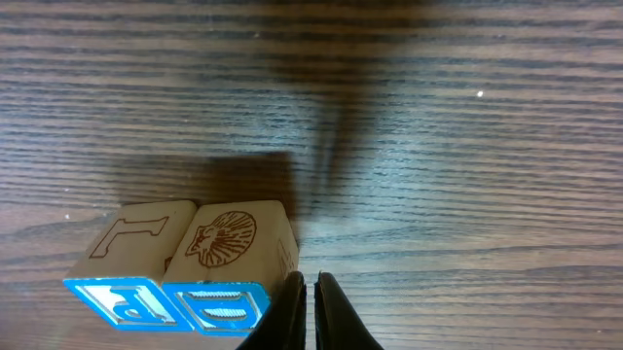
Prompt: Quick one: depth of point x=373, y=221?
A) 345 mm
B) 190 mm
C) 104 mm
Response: C

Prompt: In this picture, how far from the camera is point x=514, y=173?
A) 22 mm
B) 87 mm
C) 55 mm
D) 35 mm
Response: B

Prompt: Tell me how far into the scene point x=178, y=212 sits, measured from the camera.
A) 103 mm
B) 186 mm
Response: A

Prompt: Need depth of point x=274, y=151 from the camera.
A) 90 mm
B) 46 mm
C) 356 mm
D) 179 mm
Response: A

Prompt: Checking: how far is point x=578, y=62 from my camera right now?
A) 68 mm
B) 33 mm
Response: A

